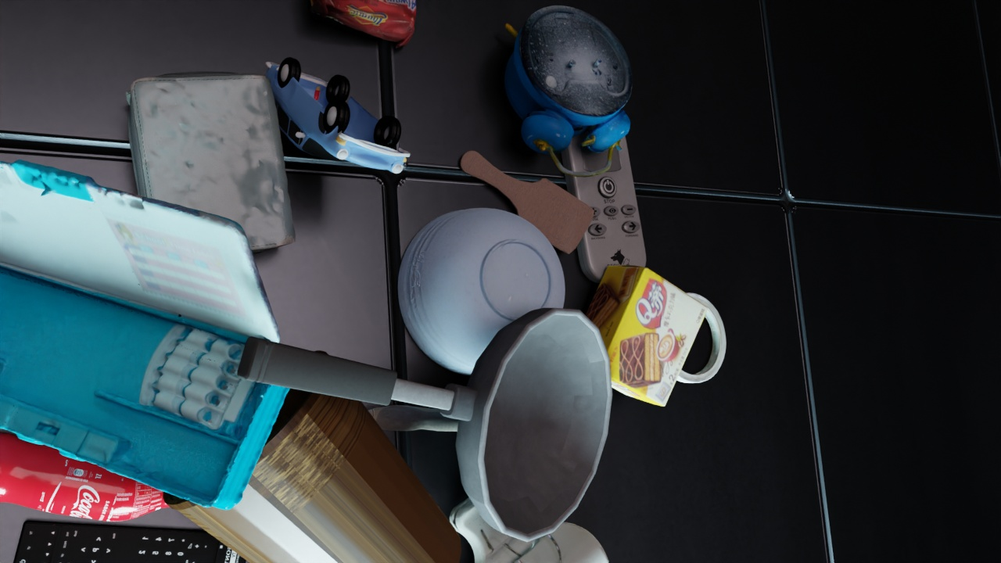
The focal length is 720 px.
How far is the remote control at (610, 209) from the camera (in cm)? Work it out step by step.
Edge pixels: (575, 137), (600, 280)
Actual span across the view ~ 14.3 cm
Apparent span = sqrt((600 - 575)**2 + (280 - 137)**2) = 145 px
Depth = focal length * actual span / apparent span = 720 * 14.3 / 145 = 71.0 cm
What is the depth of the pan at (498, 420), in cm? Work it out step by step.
Edge pixels: (238, 373), (602, 338)
Actual span across the view ~ 24.9 cm
Apparent span = sqrt((602 - 238)**2 + (373 - 338)**2) = 366 px
Depth = focal length * actual span / apparent span = 720 * 24.9 / 366 = 49.0 cm
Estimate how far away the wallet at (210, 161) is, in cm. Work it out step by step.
Edge pixels: (251, 75), (252, 250)
Actual span across the view ~ 12.6 cm
Apparent span = sqrt((252 - 251)**2 + (250 - 75)**2) = 175 px
Depth = focal length * actual span / apparent span = 720 * 12.6 / 175 = 51.8 cm
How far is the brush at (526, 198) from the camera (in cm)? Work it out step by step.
Edge pixels: (463, 155), (584, 235)
Actual span across the view ~ 13.5 cm
Apparent span = sqrt((584 - 463)**2 + (235 - 155)**2) = 145 px
Depth = focal length * actual span / apparent span = 720 * 13.5 / 145 = 67.0 cm
